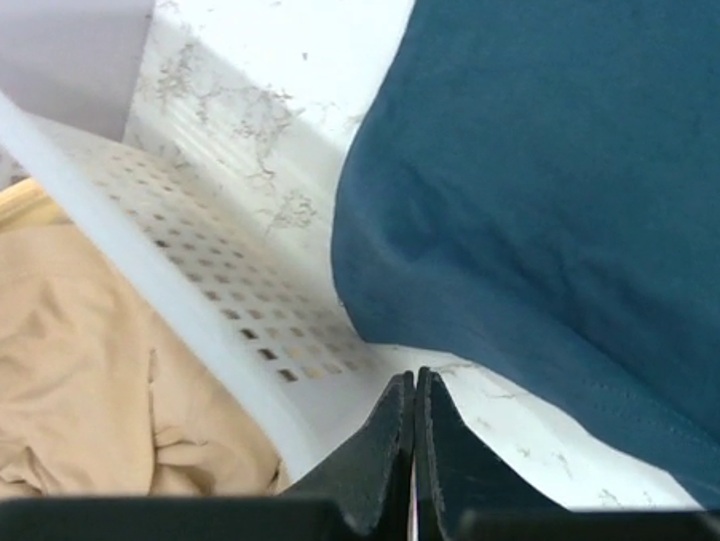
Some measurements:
Q: Guess how far the spot at column 565, row 165 is from the lens.
A: About 8.5 inches
Q: Guess how far the spot at column 101, row 168 is from the lens.
A: About 10.6 inches
Q: Guess how far the spot at column 43, row 335 is from the lens.
A: About 12.2 inches
Q: Guess how far the spot at column 668, row 489 is from the lens.
A: About 8.2 inches
Q: Guess how far the spot at column 529, row 294 is from the lens.
A: About 9.0 inches
